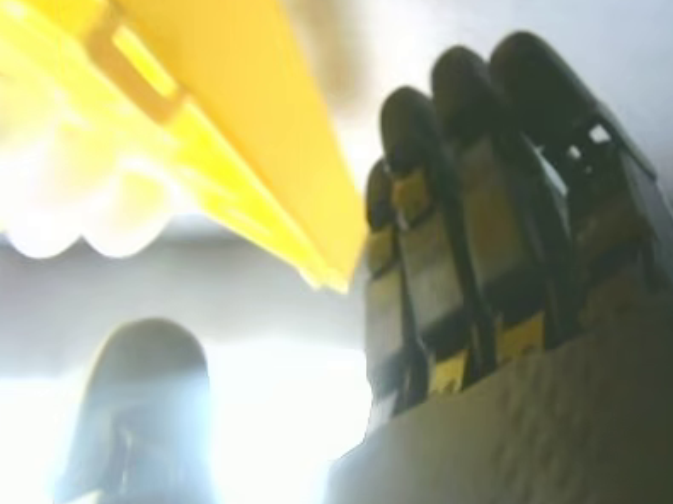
> Is the point at (x=53, y=79) further away from the camera than the point at (x=670, y=4)? True or false?
True.
> Measured from the camera, is the point at (x=295, y=143) farther than the point at (x=86, y=230)? True or false?
False.
> How far back from the lens is the point at (x=140, y=230)?
It's 27.2 centimeters away.
> How far off is the point at (x=86, y=230) from the point at (x=656, y=150)?
26.5 centimeters
> Tell me the distance from the viewpoint to the point at (x=178, y=310).
Somewhere near 44.5 centimeters.
